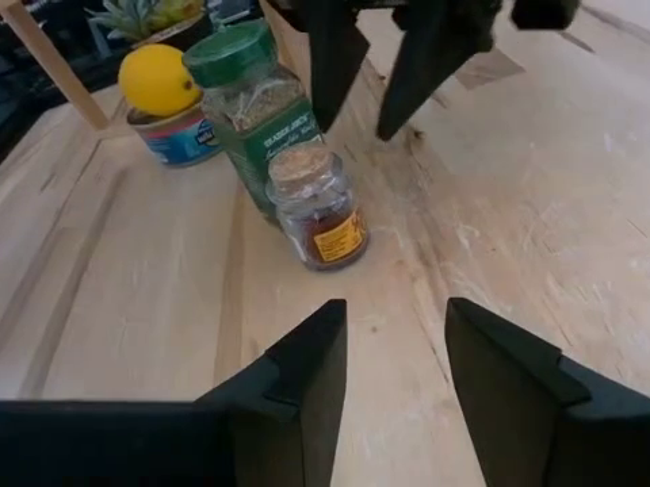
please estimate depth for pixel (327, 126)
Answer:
I'd estimate 9.9 in.
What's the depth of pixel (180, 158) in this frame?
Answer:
Pixel (180, 158) sits about 14.4 in away.
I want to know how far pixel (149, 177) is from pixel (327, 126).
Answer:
Close to 7.9 in.
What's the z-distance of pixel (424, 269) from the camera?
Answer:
It's roughly 8.4 in from the lens.
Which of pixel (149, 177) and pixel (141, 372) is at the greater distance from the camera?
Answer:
Pixel (149, 177) is further away.
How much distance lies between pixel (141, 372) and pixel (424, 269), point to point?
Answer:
6.0 in
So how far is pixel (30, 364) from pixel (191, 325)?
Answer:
About 4.1 in apart.
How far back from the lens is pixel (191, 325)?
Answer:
That's 9.4 in.
